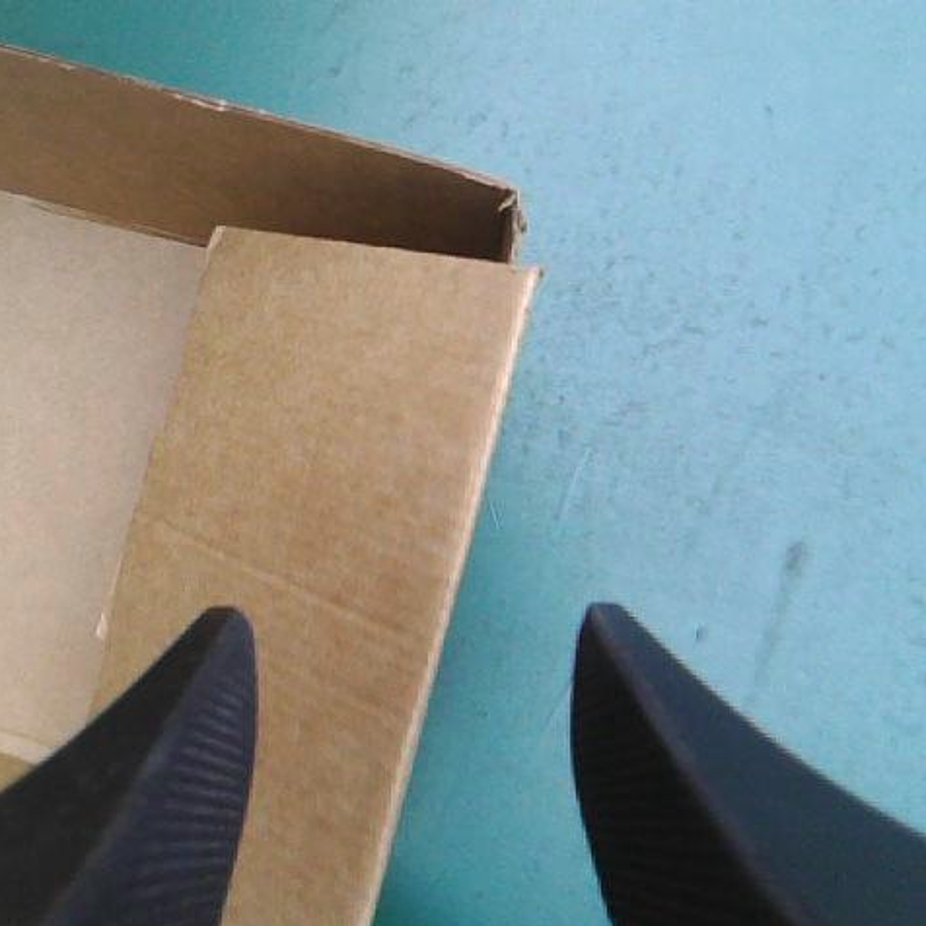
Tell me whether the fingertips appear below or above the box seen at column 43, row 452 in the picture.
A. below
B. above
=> A
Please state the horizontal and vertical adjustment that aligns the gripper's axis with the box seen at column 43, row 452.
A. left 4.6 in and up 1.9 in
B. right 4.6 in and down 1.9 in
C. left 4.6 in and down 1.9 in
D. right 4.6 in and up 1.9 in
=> C
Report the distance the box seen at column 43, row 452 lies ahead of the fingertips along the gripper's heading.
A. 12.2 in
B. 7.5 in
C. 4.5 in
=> B
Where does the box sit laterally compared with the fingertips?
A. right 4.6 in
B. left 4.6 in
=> B
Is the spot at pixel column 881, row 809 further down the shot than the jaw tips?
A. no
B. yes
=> B
